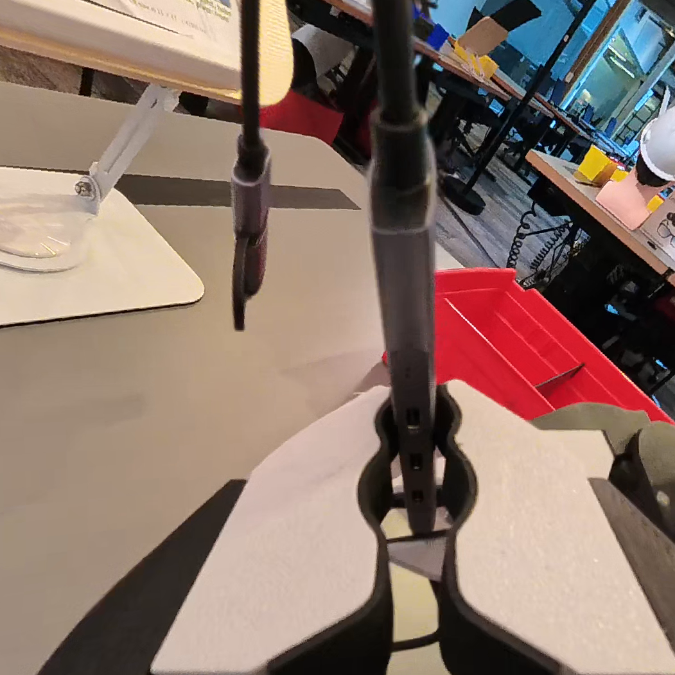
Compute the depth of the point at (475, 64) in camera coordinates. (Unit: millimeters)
3714 mm.

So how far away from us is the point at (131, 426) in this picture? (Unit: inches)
13.7 in.

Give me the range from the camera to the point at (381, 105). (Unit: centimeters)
7.1 cm.

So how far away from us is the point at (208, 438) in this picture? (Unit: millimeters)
366 mm.

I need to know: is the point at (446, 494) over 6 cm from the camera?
Yes.

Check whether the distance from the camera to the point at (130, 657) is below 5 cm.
No.

